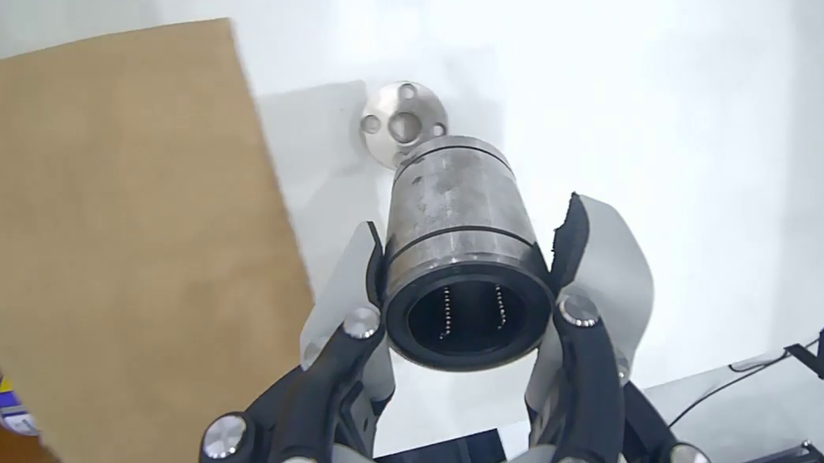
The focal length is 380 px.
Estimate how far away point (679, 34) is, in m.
0.248
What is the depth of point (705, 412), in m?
1.126
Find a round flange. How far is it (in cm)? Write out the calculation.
Position in the image: (406, 113)
Endpoints: (364, 143), (436, 96)
Apparent span = √((436 - 364)² + (143 - 96)²) = 86 px
True span ≈ 5.5 cm
Distance from the camera = focal length × true span / apparent span = 380 × 5.5 / 86 = 24.3 cm
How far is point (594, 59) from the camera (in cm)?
25.1
